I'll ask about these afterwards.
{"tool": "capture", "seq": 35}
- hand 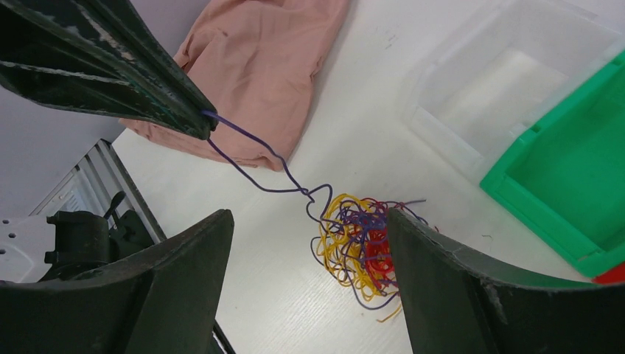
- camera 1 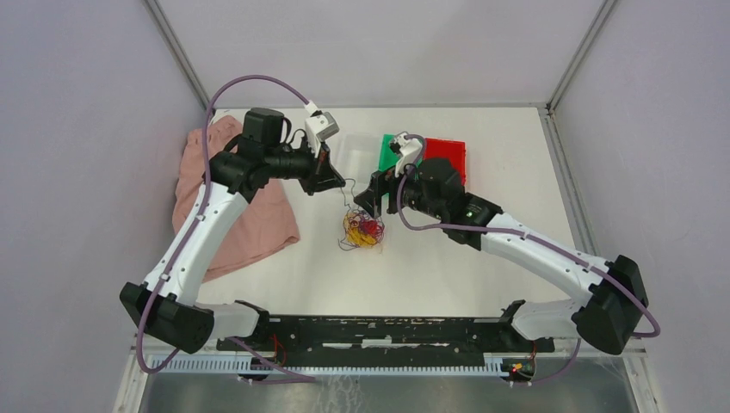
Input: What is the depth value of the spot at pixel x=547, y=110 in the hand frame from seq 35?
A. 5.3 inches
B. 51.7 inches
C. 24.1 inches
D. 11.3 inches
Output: D
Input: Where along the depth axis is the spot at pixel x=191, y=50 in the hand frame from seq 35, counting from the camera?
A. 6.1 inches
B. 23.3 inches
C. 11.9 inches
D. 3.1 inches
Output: B
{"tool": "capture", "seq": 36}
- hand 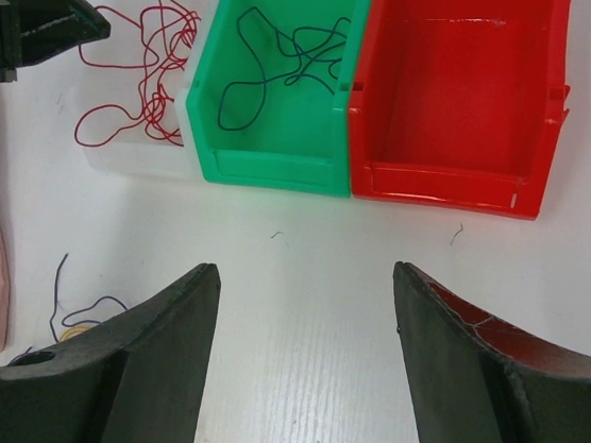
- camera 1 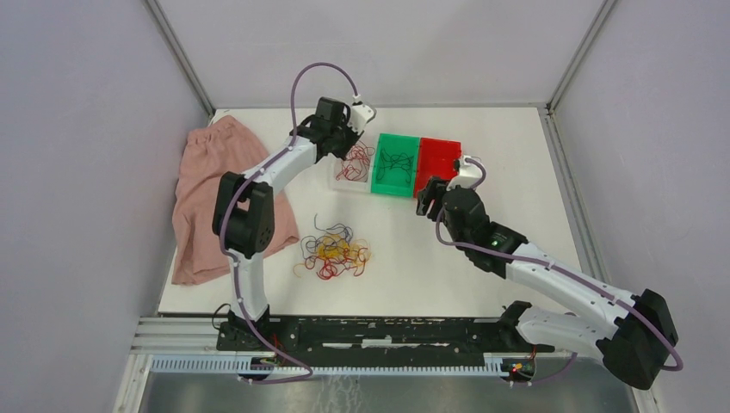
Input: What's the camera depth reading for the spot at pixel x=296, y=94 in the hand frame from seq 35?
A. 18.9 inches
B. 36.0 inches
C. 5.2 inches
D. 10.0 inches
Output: A
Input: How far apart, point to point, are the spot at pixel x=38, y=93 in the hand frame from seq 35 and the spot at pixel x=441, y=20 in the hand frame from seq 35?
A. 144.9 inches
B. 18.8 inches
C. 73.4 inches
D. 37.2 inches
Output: B
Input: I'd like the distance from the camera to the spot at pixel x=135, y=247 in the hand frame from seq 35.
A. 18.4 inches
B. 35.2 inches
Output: A
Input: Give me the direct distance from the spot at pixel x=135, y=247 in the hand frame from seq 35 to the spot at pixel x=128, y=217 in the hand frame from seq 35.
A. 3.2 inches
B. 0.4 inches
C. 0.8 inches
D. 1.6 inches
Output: A
